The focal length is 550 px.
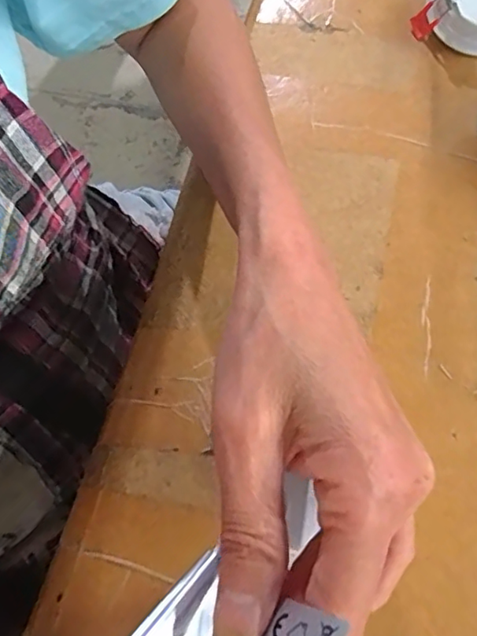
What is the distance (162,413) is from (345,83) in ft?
0.792

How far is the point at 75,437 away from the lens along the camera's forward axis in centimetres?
34.2

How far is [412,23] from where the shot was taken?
1.204ft

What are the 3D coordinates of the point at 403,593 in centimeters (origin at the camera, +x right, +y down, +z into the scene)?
(6.5, 10.6, 23.6)

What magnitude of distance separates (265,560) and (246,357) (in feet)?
0.182

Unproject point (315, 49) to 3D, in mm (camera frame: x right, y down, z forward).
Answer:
(54, -190, 363)

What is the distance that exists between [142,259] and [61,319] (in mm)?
101

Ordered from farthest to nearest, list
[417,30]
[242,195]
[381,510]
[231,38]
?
[417,30]
[231,38]
[242,195]
[381,510]

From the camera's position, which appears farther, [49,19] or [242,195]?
[49,19]

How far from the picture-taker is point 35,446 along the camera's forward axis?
32.6 cm

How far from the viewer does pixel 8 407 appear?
316 mm

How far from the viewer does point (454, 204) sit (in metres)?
0.309

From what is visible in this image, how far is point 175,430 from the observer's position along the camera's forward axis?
263 millimetres

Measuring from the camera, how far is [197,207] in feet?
1.021

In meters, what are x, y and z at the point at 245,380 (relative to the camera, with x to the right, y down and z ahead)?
(0.002, 0.017, 0.170)

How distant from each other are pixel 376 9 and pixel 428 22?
42 millimetres

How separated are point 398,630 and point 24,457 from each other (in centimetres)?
20.6

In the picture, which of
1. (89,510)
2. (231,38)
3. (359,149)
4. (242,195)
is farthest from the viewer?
(359,149)

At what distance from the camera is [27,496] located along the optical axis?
1.100 feet

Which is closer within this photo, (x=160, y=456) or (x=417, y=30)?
(x=160, y=456)

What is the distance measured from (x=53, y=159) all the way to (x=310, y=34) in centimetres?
22.5

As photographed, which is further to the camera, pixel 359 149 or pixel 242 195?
pixel 359 149

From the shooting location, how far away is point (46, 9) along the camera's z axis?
0.257 meters
